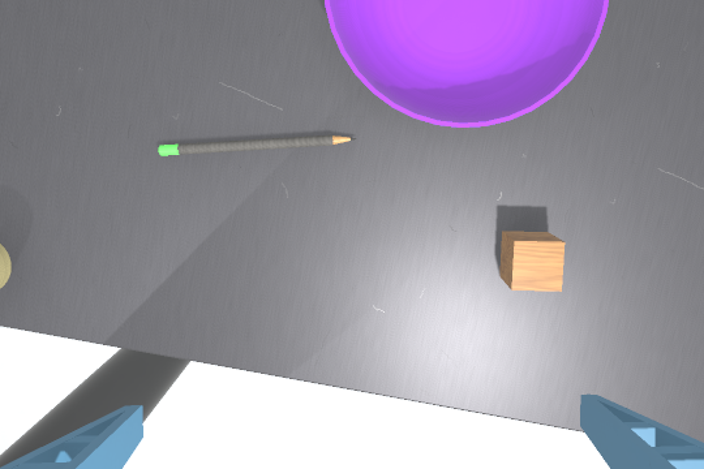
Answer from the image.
For alignment with the block near 532,261, the direction of travel is right.
To reach the pen near 252,145, the hand has to go left.
In the wrist camera image, pointing straight at the pen near 252,145 requires the gripper to move up.
The block near 532,261 lies at roughly 37.4cm from the camera.
